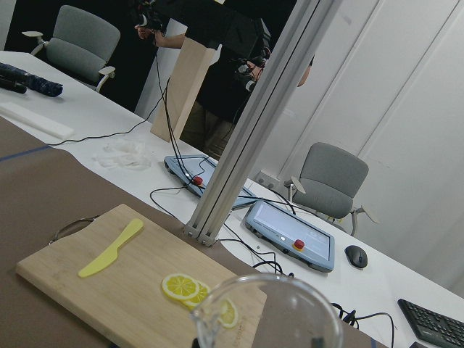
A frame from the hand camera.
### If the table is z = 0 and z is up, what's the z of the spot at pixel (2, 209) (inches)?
~0.0 in

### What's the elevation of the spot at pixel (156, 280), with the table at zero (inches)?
~1.3 in

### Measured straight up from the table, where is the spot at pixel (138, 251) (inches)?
~1.3 in

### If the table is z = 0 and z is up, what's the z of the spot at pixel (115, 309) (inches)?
~1.1 in

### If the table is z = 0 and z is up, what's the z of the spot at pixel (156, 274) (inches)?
~1.4 in

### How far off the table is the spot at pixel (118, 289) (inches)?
~1.1 in

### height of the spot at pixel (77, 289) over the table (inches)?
~0.9 in

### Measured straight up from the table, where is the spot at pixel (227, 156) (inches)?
~8.7 in

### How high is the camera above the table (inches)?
~15.7 in

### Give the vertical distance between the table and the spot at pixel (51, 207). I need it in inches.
~0.0 in

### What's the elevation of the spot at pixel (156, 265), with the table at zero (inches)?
~1.4 in

